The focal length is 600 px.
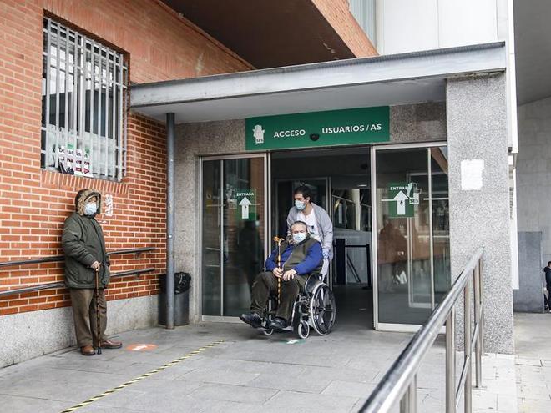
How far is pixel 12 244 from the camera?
230 inches

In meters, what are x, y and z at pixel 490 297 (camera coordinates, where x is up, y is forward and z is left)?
(-0.99, 6.64, -2.34)

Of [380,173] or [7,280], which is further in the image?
[380,173]

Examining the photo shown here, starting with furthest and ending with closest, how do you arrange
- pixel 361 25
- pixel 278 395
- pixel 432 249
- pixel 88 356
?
pixel 361 25 → pixel 432 249 → pixel 88 356 → pixel 278 395

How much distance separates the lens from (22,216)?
597cm

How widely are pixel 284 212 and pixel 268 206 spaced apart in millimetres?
5228

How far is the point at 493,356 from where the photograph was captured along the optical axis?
6557 millimetres

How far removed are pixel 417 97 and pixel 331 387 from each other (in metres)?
3.98

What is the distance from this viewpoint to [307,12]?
30.6 ft

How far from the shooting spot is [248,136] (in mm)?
8647

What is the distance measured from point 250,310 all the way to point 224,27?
4854 millimetres

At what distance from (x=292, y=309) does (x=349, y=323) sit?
72.6 inches

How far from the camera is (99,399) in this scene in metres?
4.70

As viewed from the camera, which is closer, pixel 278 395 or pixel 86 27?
pixel 278 395

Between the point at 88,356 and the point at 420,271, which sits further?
the point at 420,271

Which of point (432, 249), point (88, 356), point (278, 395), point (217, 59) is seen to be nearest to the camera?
point (278, 395)

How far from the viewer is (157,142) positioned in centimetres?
867

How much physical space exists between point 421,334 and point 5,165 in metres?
5.06

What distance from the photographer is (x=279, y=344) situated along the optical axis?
703 centimetres

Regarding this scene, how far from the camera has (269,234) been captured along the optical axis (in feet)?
28.6

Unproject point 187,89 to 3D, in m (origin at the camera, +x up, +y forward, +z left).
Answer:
(1.50, 7.59, 1.13)

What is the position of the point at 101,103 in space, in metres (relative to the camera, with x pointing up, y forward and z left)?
(1.32, 7.52, 2.22)

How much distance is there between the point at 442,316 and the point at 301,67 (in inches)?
206
